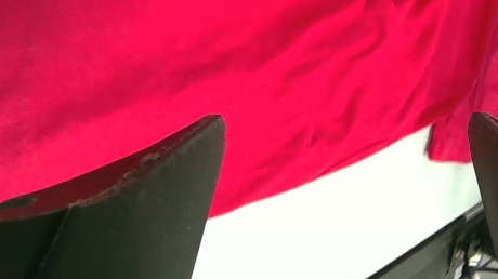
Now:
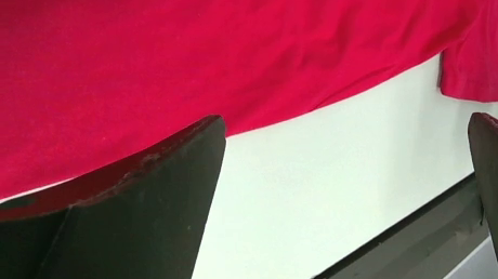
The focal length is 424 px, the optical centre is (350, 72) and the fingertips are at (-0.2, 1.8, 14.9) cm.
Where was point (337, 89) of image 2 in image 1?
[338, 160]
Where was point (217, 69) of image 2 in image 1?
[238, 150]
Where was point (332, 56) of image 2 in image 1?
[339, 133]
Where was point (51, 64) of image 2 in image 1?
[100, 156]
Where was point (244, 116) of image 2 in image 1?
[255, 188]
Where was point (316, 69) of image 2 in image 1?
[323, 145]
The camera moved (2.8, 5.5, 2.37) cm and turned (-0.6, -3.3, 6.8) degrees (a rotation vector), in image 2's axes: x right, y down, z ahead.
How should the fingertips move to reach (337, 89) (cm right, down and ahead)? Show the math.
Match in image 1: (338, 160)
Lens distortion: small
Corrected for the turn = (338, 160) rotated by (0.6, 3.3, -6.8) degrees = (373, 155)
Shift in y = 155 - 89 = 66 px
Pixels from centre = 155 - 72 = 83 px
Depth = (focal length * move down - pixels from centre * move ahead) / shift = (424 * 5.5 - 83 * 2.37) / 66 = (2332 - 196.71) / 66 = 2135.29 / 66 = 32.4 cm
Right of the camera = (x - centre x) * depth / focal length = (337 - 350) * 32.4 / 424 = -1.0 cm
Down from the camera = (y - centre y) * depth / focal length = (89 - 72) * 32.4 / 424 = 1.3 cm
Offset = (right, down, depth) - fingertips = (-1.0, 1.3, 32.4) - (-0.2, 1.8, 14.9) = (-0.8, -0.5, 17.5) cm
Is that point where the fingertips would close? no
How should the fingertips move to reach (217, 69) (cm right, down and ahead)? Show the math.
Match in image 1: (238, 150)
Lens distortion: small
Corrected for the turn = (238, 150) rotated by (0.6, 3.3, -6.8) degrees = (273, 156)
Shift in y = 156 - 69 = 87 px
Pixels from centre = 156 - 72 = 84 px
Depth = (focal length * move down - pixels from centre * move ahead) / shift = (424 * 5.5 - 84 * 2.37) / 87 = (2332 - 199.08) / 87 = 2132.92 / 87 = 24.5 cm
Right of the camera = (x - centre x) * depth / focal length = (217 - 350) * 24.5 / 424 = -7.7 cm
Down from the camera = (y - centre y) * depth / focal length = (69 - 72) * 24.5 / 424 = -0.2 cm
Offset = (right, down, depth) - fingertips = (-7.7, -0.2, 24.5) - (-0.2, 1.8, 14.9) = (-7.5, -2.0, 9.6) cm
Is that point where the fingertips would close? no
